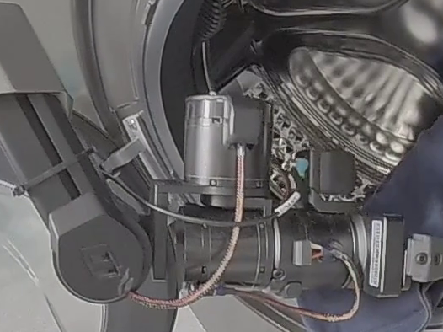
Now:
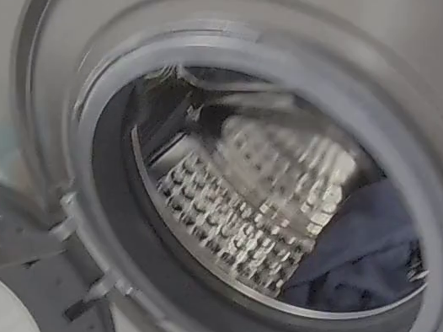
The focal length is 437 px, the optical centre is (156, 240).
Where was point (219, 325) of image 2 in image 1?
hidden
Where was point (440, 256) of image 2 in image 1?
out of view
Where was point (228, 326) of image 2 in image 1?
hidden
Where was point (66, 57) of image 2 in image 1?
out of view
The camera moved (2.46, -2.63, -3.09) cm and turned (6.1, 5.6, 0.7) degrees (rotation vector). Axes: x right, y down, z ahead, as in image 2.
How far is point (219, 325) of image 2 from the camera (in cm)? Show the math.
Match in image 1: hidden, so can't triangulate
Depth ≈ 44.7 cm
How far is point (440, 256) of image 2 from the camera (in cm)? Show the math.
Match in image 1: out of view, so can't triangulate
Depth ≈ 21.5 cm
